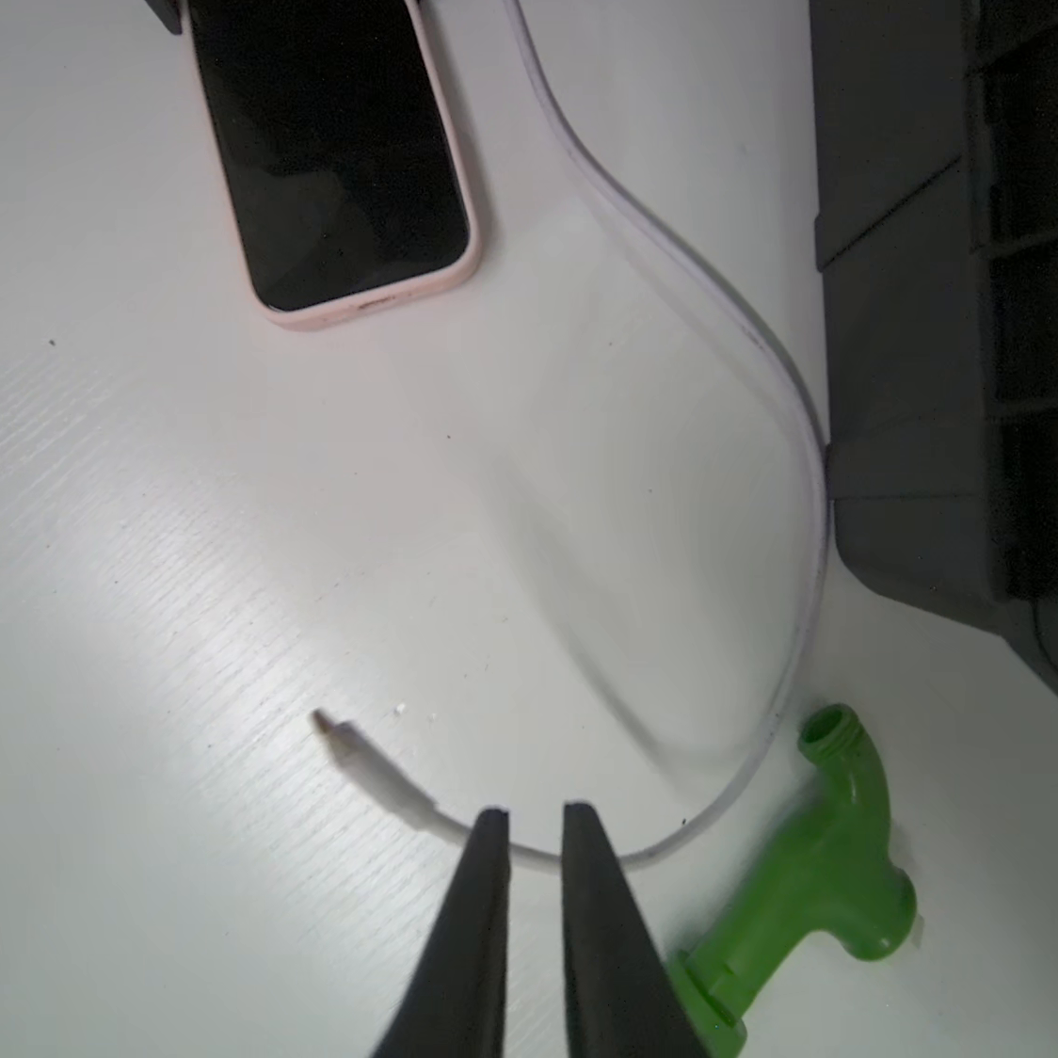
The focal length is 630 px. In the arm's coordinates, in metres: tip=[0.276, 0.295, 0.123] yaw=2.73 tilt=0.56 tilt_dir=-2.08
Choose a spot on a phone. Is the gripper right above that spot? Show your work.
Phone: pixel (353, 210)
Where the gripper would land: (511, 690)
Gap right in the picture: about -0.052 m
Gap up in the picture: about 0.142 m
Picture right, in the arm's axes = (cos(yaw), sin(yaw)) = (cos(2.73), sin(2.73)) = (-0.916, 0.400)
Picture up, in the arm's axes = (-sin(yaw), cos(yaw)) = (-0.400, -0.916)
Move = gap right * picture right + gap up * picture up = -0.052 * (-0.916, 0.400) + 0.142 * (-0.400, -0.916) = (-0.009, -0.151) m
Goal = tip + move = (0.276, 0.295) + (-0.009, -0.151) = (0.267, 0.144) m
Distance to move = sqrt((-0.009)^2 + (-0.151)^2) = 0.151 m
Lined up (within 0.02 m)? 0.151 >= 0.02, so no
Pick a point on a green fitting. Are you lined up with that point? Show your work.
Green fitting: pixel (824, 881)
Where the gripper would land: (511, 690)
Gap right in the picture: about 0.091 m
Gap up in the picture: about -0.046 m
Picture right, in the arm's axes = (cos(yaw), sin(yaw)) = (cos(2.73), sin(2.73)) = (-0.916, 0.400)
Picture up, in the arm's axes = (-sin(yaw), cos(yaw)) = (-0.400, -0.916)
Move = gap right * picture right + gap up * picture up = 0.091 * (-0.916, 0.400) + (-0.046) * (-0.400, -0.916) = (-0.065, 0.079) m
Goal = tip + move = (0.276, 0.295) + (-0.065, 0.079) = (0.211, 0.374) m
Distance to move = sqrt((-0.065)^2 + 0.079^2) = 0.102 m
Lined up (within 0.02 m)? 0.102 >= 0.02, so no
